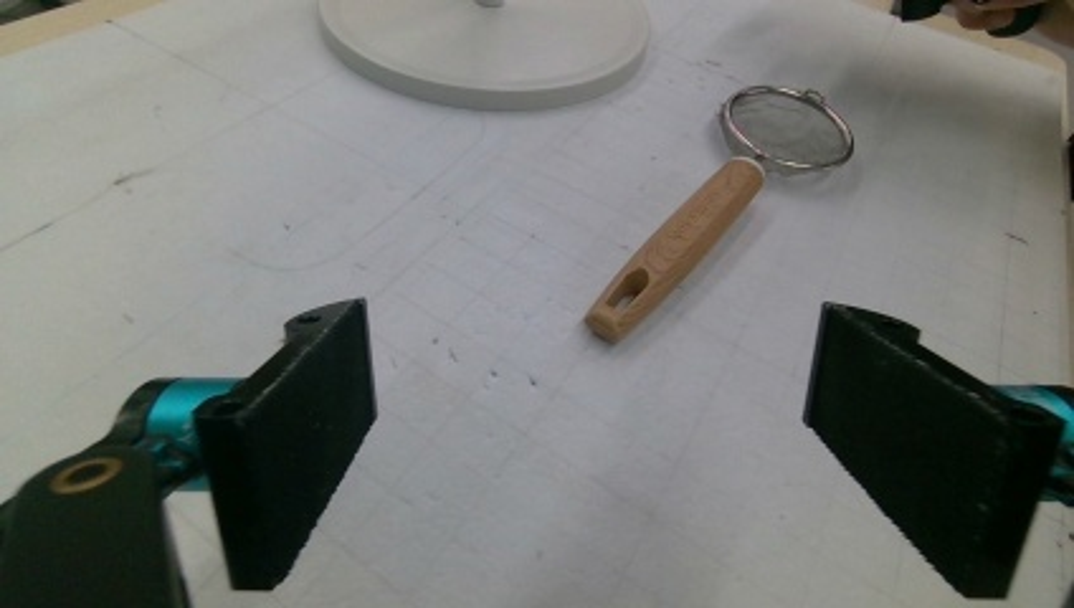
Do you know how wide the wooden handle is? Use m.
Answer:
0.020 meters
